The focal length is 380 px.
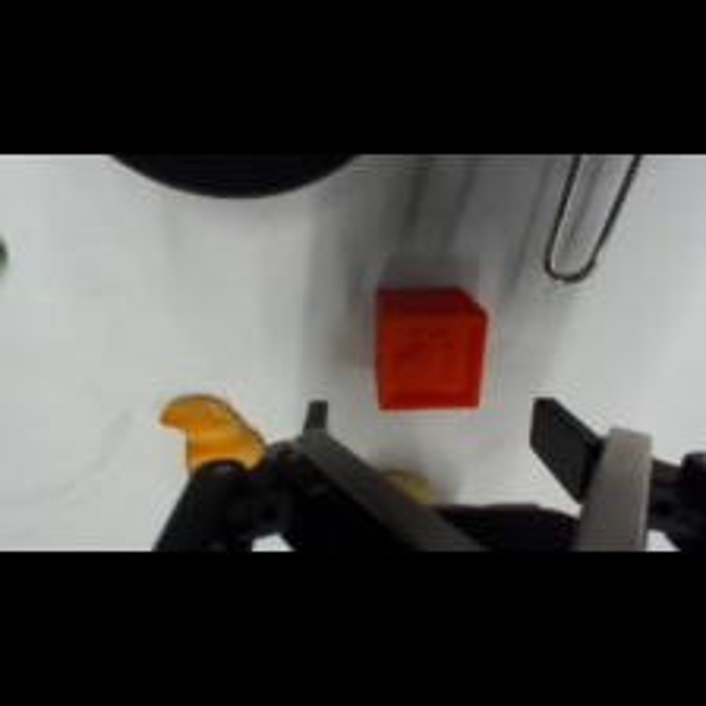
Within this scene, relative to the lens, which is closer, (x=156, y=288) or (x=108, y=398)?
(x=156, y=288)

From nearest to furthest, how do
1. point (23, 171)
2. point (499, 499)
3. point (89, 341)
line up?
1. point (23, 171)
2. point (89, 341)
3. point (499, 499)

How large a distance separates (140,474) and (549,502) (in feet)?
1.04

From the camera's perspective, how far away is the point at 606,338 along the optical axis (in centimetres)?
24.6

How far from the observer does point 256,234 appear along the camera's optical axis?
226 millimetres

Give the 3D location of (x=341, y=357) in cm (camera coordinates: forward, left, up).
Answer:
(25.4, 0.8, 0.0)

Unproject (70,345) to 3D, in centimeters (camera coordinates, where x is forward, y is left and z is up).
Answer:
(25.4, 18.9, 0.8)

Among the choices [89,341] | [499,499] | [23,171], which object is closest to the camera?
[23,171]

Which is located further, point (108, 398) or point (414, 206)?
point (108, 398)

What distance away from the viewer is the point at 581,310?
0.24 m

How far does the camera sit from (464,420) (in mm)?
270

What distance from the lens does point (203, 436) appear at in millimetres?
260

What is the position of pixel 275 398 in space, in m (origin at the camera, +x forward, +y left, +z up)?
(0.266, 0.055, -0.029)

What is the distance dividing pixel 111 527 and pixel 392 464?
9.35 inches

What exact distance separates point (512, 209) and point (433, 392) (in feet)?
0.38

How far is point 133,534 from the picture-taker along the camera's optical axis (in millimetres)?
316

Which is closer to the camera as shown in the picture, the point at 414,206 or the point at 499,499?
the point at 414,206

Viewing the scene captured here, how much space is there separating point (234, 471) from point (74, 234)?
21.3 cm

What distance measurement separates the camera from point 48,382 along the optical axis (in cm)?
26.5

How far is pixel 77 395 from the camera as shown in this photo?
10.55 inches

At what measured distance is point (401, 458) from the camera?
28.3cm

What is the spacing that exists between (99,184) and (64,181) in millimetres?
20

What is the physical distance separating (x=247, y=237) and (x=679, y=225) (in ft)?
0.82
